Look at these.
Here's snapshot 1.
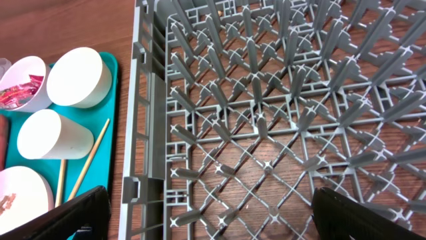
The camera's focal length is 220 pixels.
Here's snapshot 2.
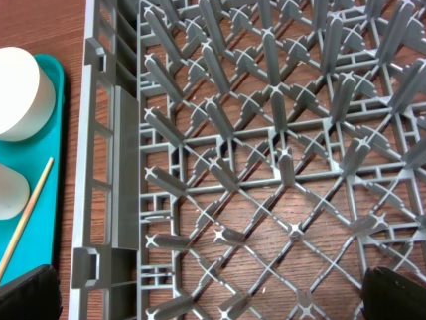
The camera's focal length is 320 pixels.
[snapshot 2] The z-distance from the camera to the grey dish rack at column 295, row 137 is 313 mm.
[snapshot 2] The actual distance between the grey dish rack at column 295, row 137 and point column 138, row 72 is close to 194 mm.
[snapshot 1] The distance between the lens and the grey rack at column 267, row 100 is 327 mm.
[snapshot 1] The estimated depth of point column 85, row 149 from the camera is 374 mm.
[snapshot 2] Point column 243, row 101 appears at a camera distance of 335 mm.
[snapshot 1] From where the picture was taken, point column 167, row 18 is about 405 mm away.
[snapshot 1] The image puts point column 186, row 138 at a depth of 298 mm.
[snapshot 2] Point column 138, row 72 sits 373 mm from the camera.
